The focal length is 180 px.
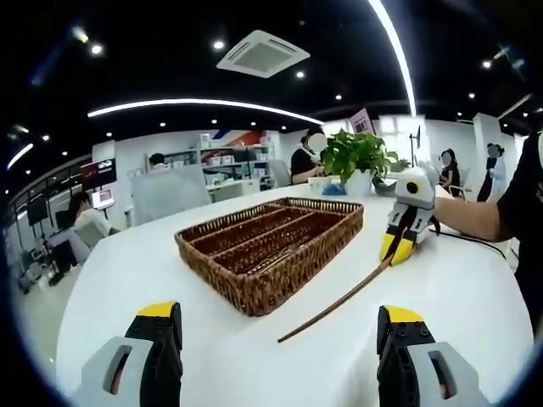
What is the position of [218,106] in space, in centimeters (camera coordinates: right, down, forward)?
(-162.6, -292.3, 369.8)

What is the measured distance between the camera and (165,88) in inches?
80.31

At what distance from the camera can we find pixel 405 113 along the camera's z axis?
3.276 metres

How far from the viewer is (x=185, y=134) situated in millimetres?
4335

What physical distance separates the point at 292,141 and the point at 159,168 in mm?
4685

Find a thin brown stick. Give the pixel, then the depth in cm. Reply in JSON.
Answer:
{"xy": [322, 315], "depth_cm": 16.3}

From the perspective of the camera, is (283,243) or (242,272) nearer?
(242,272)

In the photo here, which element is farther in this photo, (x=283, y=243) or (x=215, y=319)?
(x=283, y=243)

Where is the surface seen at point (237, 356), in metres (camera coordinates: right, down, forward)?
(-0.039, 0.116, 0.118)

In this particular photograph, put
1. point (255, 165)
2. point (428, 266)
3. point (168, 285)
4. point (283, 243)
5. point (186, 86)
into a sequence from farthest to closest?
point (255, 165)
point (186, 86)
point (283, 243)
point (168, 285)
point (428, 266)

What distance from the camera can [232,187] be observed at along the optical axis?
124.58 inches

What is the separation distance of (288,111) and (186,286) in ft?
16.831

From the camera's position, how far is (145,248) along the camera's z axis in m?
0.387

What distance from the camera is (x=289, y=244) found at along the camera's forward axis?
0.328 meters

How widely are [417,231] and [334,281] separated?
6.61 inches

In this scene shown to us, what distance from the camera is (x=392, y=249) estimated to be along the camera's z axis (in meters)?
0.250

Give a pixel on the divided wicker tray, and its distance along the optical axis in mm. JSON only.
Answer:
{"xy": [271, 246], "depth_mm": 301}

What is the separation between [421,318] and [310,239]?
0.291m

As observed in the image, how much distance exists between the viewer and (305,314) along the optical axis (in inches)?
6.61
